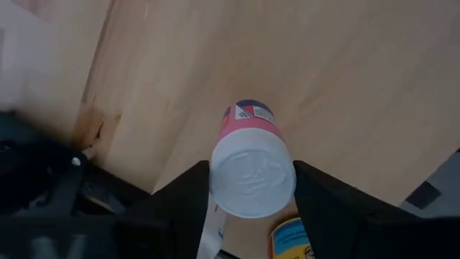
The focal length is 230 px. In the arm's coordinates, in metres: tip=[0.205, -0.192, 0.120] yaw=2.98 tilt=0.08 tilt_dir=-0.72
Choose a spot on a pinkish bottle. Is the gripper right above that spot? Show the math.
Pinkish bottle: pixel (251, 173)
Spot straight below the gripper: (253, 172)
Offset right in the image ≈ -0.001 m
Offset up in the image ≈ 0.007 m
Image right, in the arm's axes = (cos(yaw), sin(yaw)) = (cos(2.98), sin(2.98)) = (-0.987, 0.161)
Image up, in the arm's axes = (-sin(yaw), cos(yaw)) = (-0.161, -0.987)
Move = offset right · image right + offset up · image up = -0.001 · (-0.987, 0.161) + 0.007 · (-0.161, -0.987) = (0.000, -0.007) m
New position = tip + move = (0.205, -0.192) + (0.000, -0.007) = (0.205, -0.199) m
Length of the move = √(0.000² + (-0.007)²) = 0.007 m
Lined up (within 0.02 m)? 0.007 < 0.02, so yes
